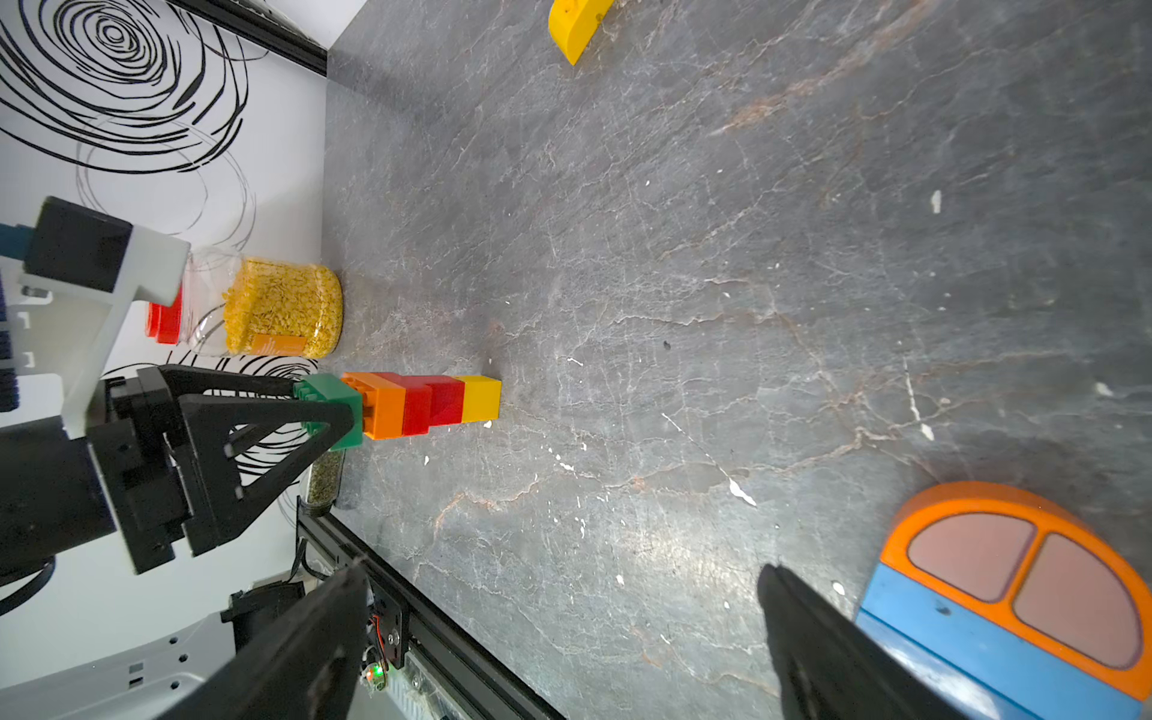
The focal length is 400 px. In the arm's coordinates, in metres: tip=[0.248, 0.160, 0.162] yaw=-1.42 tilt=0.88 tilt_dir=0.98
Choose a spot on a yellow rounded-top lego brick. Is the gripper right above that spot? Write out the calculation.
Yellow rounded-top lego brick: pixel (573, 28)
Spot straight below the gripper: (762, 485)
Offset right in the image ≈ -0.107 m
Offset up in the image ≈ 0.283 m
Image right, in the arm's axes = (cos(yaw), sin(yaw)) = (cos(-1.42), sin(-1.42)) = (0.150, -0.989)
Image up, in the arm's axes = (-sin(yaw), cos(yaw)) = (0.989, 0.150)
Move = offset right × image right + offset up × image up = -0.107 × (0.150, -0.989) + 0.283 × (0.989, 0.150) = (0.264, 0.148) m
Goal = tip + move = (0.248, 0.160) + (0.264, 0.148) = (0.512, 0.308) m
Length of the move = √(0.264² + 0.148²) = 0.303 m
Lined up (within 0.02 m)? 0.303 ≥ 0.02, so no
